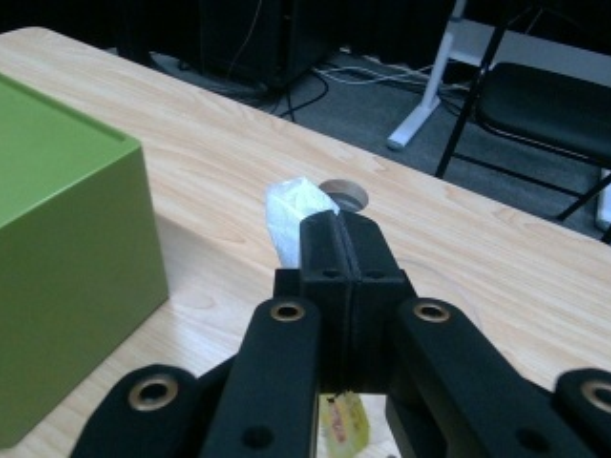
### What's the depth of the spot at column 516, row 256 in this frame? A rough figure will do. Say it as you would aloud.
Thirty-six centimetres

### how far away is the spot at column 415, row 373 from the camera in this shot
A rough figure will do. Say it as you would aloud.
Seven centimetres

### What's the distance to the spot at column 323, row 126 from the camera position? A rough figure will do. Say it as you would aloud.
One hundred sixty-five centimetres

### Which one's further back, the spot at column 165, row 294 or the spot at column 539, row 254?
The spot at column 539, row 254

